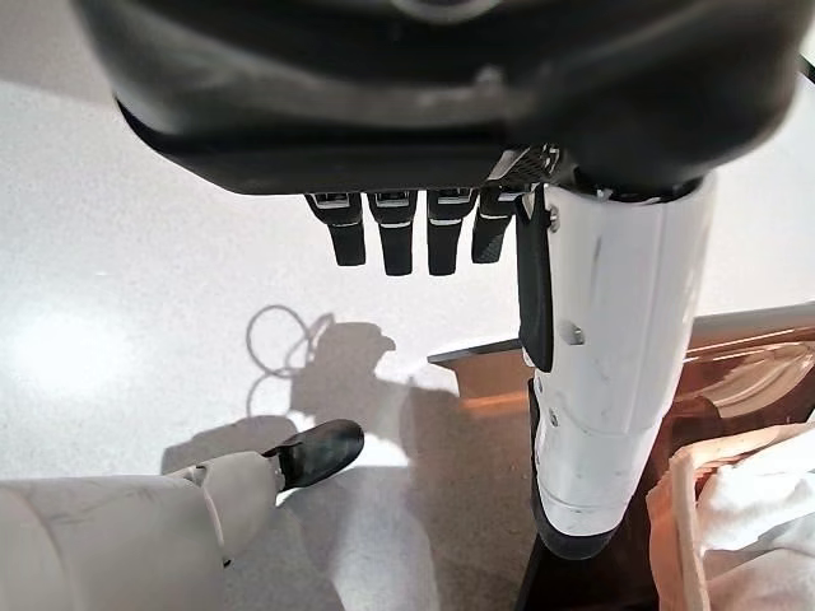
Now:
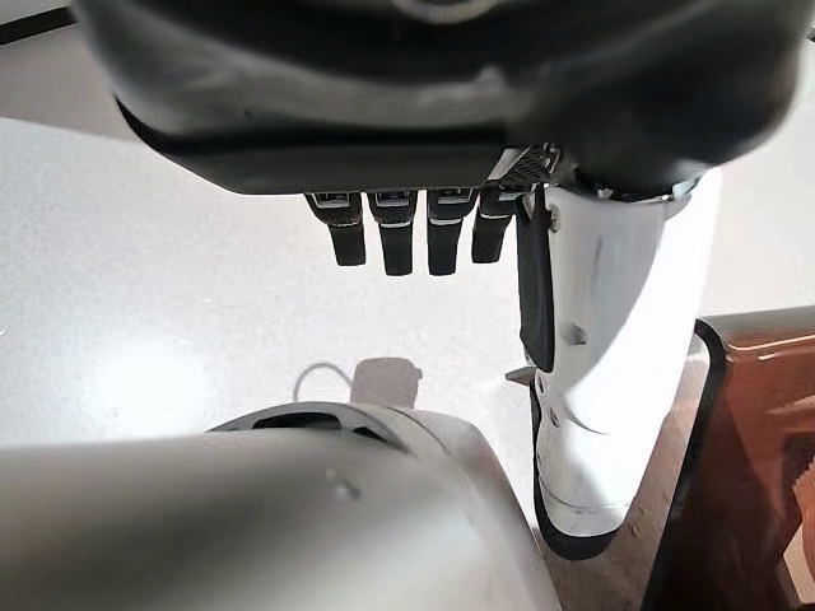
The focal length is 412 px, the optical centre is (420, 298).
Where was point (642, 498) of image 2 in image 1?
hidden
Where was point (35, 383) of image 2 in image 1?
out of view
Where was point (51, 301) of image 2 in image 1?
out of view
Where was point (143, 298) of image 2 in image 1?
[27, 269]
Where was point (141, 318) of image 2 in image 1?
[25, 292]
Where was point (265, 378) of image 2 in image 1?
[171, 361]
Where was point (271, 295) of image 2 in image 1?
[180, 271]
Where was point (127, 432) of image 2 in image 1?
[9, 418]
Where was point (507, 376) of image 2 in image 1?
[429, 359]
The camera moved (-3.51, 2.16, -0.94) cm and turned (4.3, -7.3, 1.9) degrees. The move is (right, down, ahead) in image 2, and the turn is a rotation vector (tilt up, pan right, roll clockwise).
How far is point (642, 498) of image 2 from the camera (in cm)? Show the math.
In image 1: hidden, so can't triangulate
Depth by eye ≈ 57.7 cm
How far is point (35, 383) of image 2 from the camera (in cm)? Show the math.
In image 1: out of view, so can't triangulate
Depth by eye ≈ 55.7 cm
